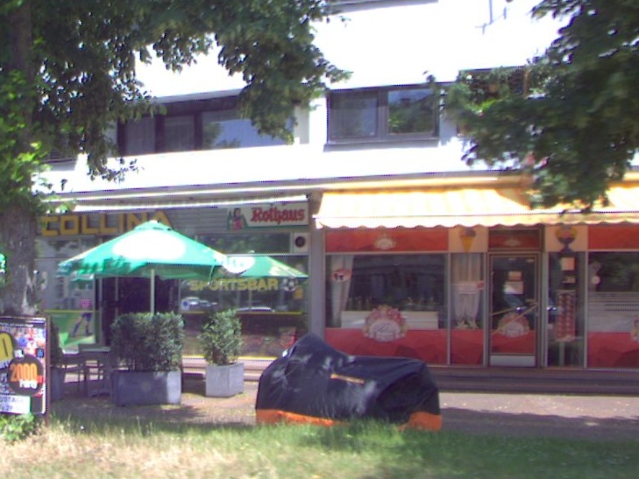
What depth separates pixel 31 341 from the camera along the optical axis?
7481mm

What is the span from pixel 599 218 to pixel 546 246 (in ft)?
37.2

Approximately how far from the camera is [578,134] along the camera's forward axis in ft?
21.0

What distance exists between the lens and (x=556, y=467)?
23.9ft

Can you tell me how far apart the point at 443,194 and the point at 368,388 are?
750cm

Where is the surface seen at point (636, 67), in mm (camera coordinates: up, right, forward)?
(1068, 2011, 6410)

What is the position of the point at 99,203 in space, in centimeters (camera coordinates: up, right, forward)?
(77, -458, 1771)

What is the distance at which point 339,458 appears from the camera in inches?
287

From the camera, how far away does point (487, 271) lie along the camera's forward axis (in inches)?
681

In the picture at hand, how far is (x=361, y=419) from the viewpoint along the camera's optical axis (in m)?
8.99

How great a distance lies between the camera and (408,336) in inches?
681

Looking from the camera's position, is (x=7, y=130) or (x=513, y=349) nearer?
(x=7, y=130)

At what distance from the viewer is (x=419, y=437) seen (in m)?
8.47

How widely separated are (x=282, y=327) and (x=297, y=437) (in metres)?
9.26

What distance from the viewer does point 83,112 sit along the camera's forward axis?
29.9 ft

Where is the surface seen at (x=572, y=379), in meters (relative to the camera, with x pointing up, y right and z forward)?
(-2.39, 4.29, 16.33)

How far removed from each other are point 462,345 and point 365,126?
4468 millimetres

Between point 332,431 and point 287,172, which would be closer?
point 332,431

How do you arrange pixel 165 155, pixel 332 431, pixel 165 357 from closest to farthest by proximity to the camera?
pixel 332 431 < pixel 165 357 < pixel 165 155

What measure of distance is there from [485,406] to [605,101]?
28.2 ft

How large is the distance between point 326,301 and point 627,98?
39.2ft

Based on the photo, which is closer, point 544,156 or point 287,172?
point 544,156

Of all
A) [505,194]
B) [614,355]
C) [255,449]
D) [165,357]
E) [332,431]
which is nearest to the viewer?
[255,449]
